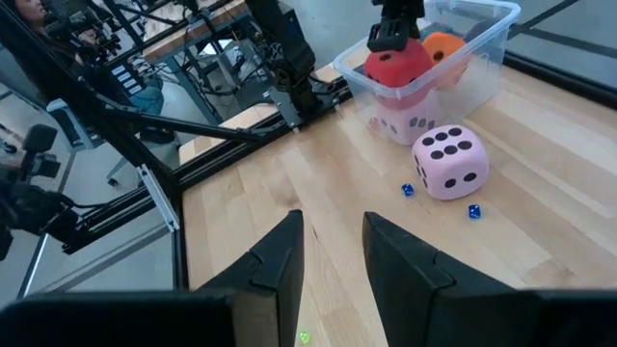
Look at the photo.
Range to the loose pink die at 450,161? The camera is 0.412 meters from the loose pink die at 450,161.
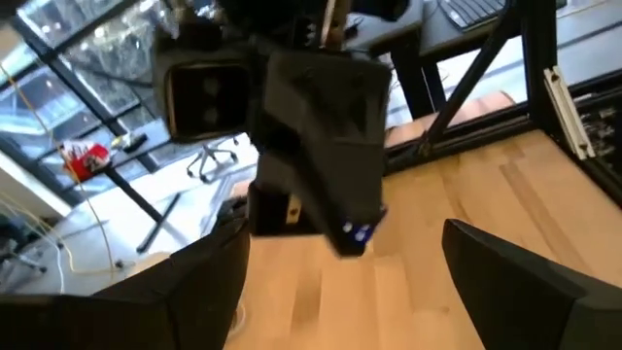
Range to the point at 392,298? The camera is 0.457 meters from the point at 392,298.
